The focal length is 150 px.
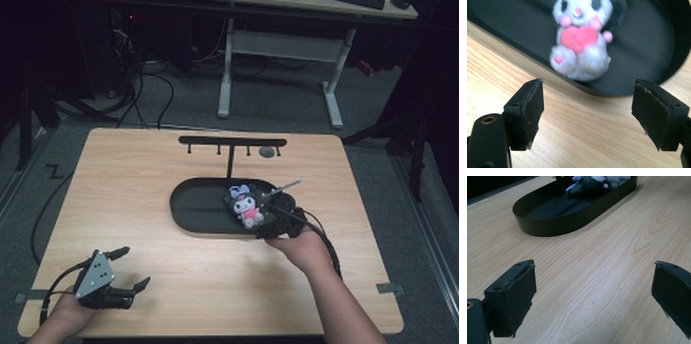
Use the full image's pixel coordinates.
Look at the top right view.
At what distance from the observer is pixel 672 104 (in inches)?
2.79

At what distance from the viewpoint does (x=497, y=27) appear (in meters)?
0.182

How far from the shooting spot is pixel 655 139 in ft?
0.261

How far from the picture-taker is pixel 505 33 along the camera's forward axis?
0.181 metres

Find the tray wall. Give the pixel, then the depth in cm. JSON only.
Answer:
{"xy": [680, 31], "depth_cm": 17.0}

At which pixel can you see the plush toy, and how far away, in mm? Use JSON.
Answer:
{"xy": [580, 42], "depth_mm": 126}

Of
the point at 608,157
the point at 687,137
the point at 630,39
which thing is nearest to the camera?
the point at 687,137

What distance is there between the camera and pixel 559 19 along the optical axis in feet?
0.466

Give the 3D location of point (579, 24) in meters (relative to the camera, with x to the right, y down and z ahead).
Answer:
(0.000, -0.052, 0.135)

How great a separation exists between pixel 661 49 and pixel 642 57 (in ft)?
0.080

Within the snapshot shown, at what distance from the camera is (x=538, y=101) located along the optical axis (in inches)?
3.70

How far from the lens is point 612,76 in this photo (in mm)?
171

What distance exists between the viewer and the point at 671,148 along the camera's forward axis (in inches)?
2.94

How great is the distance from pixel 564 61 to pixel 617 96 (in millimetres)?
66

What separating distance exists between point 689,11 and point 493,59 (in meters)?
0.220

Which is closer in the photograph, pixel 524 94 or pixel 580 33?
pixel 524 94

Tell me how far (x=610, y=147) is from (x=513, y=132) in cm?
11.8

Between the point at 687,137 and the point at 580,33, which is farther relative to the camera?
the point at 580,33

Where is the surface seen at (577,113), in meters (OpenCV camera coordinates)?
(-0.001, 0.033, 0.166)
